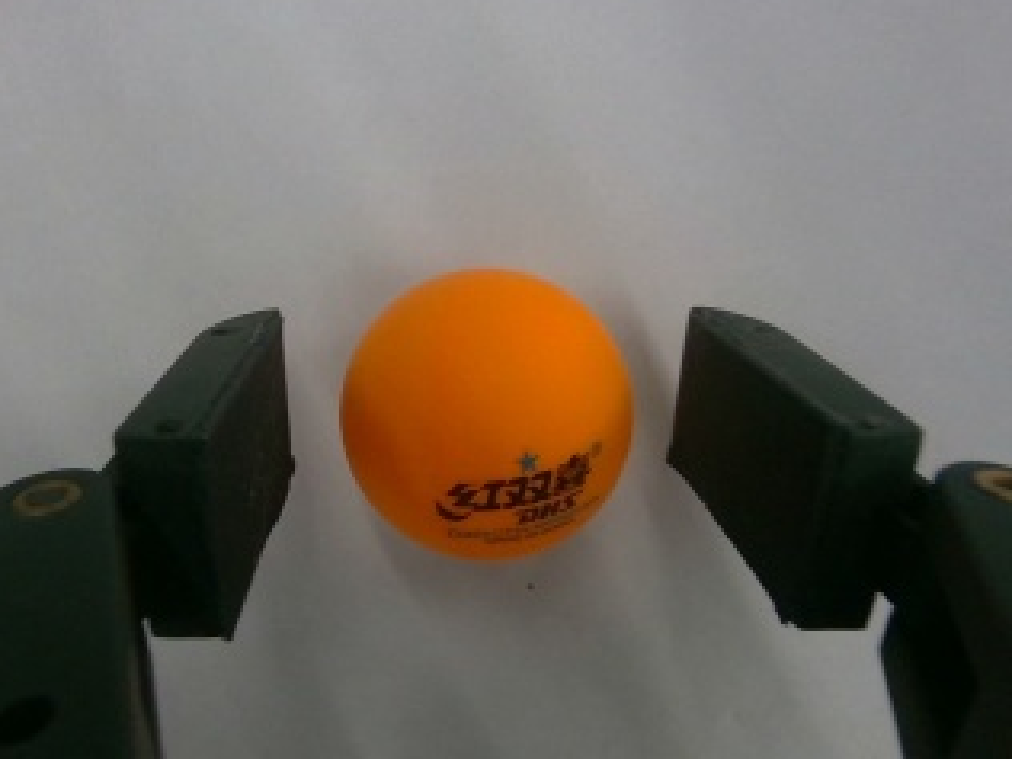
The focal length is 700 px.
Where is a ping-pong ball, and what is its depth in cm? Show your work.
Pixel: (485, 392)
Edge pixels: (341, 414), (629, 414)
Apparent span = 629 - 341 = 288 px
Physical span ≈ 3.5 cm
Depth = focal length × physical span / apparent span = 700 × 3.5 / 288 = 8.5 cm
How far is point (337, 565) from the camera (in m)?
0.119
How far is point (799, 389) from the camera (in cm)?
7.2
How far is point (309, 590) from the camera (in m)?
0.119
